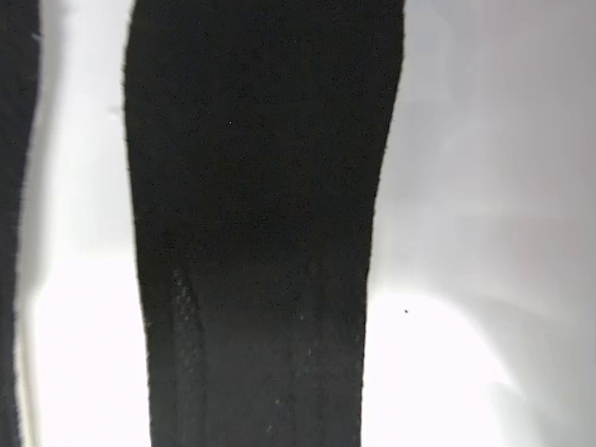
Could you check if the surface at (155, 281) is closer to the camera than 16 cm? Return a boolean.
true
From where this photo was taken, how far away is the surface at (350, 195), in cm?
13.0 cm
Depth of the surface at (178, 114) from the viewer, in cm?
12.2 cm
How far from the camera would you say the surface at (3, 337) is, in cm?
11.8 cm
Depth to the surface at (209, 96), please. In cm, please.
12.2 cm
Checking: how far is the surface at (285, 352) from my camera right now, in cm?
13.0 cm
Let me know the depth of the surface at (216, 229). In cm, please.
12.5 cm
